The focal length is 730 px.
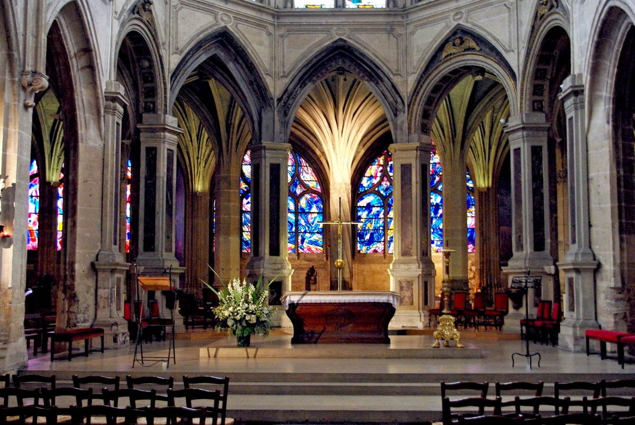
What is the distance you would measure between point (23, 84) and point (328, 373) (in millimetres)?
5438

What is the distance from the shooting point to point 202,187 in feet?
81.6

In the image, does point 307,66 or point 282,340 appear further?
point 307,66

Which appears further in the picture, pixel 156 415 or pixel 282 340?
pixel 282 340

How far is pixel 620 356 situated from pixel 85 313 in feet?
27.0

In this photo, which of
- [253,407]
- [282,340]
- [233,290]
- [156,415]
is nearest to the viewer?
[156,415]

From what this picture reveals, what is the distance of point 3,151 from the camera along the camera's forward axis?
30.4 feet

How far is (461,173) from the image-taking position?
22359mm

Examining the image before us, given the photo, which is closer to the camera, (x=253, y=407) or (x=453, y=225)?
(x=253, y=407)

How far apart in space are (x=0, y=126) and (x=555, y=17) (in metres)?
10.2

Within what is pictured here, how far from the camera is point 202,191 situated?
24.9m

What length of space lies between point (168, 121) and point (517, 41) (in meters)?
7.77

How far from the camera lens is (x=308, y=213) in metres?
25.8

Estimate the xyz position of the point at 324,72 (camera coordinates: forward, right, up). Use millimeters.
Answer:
(18297, 165, 3507)

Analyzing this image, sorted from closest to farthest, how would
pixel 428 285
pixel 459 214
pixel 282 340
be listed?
pixel 282 340
pixel 428 285
pixel 459 214

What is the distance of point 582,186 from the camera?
12.1m

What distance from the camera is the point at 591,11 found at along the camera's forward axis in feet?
38.4

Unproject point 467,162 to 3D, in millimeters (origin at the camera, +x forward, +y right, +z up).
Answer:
(25406, 5200, 1733)

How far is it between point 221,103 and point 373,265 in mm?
7925

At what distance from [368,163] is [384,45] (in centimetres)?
831

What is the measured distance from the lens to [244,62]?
17.8 metres

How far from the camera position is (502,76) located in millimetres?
16359

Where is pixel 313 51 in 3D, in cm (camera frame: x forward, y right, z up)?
(1798, -10, 395)
